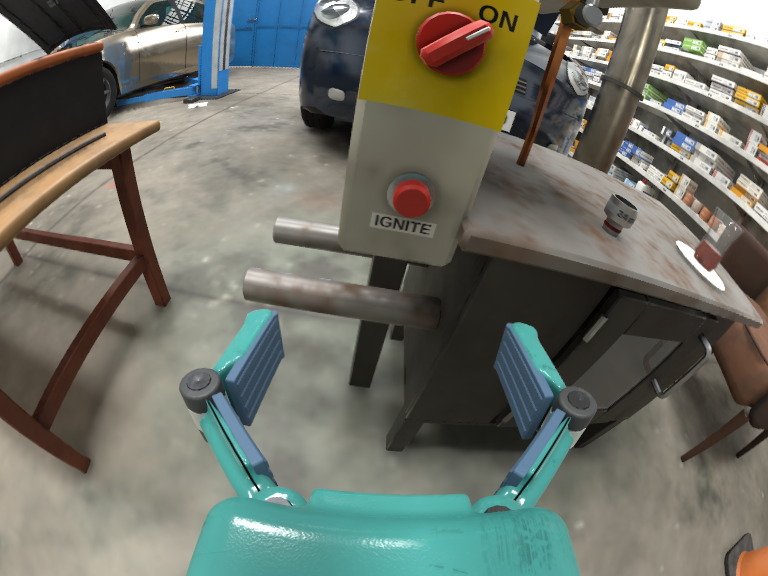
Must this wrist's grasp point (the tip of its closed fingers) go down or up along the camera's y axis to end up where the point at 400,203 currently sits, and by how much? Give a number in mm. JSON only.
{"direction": "up", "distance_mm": 75}

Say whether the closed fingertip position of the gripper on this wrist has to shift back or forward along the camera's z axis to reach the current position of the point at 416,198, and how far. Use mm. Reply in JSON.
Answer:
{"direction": "forward", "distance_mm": 56}

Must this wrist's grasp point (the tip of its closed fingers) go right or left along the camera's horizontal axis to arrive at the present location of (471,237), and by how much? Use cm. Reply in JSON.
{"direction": "right", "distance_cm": 5.6}

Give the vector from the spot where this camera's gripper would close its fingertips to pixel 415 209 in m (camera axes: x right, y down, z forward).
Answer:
(0.017, -0.072, 0.062)

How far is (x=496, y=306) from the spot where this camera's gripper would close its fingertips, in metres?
0.198

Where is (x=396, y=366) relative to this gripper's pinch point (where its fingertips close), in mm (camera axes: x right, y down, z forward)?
(28, 171, 632)

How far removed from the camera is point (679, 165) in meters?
1.935

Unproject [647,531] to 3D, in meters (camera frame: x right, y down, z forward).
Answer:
(0.707, 0.653, 0.457)

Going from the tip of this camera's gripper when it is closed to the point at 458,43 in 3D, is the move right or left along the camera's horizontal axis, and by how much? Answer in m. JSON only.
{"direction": "right", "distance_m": 0.031}

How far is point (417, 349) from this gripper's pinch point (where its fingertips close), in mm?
362

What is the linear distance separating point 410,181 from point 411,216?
0.023 metres

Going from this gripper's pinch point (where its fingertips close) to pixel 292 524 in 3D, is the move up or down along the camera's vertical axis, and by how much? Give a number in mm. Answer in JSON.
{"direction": "down", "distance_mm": 18}

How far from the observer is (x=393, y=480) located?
1.829ft

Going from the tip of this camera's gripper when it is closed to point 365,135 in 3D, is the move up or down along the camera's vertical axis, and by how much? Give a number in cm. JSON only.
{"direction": "up", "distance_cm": 11.5}

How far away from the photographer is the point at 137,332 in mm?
663

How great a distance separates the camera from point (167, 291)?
0.741 m

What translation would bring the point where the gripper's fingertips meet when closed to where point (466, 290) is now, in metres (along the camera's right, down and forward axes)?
(0.080, -0.020, 0.180)

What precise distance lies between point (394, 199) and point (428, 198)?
2.1 centimetres

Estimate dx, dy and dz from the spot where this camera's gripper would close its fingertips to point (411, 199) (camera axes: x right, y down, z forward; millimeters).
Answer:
(14, -77, 57)

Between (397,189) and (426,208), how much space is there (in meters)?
0.022
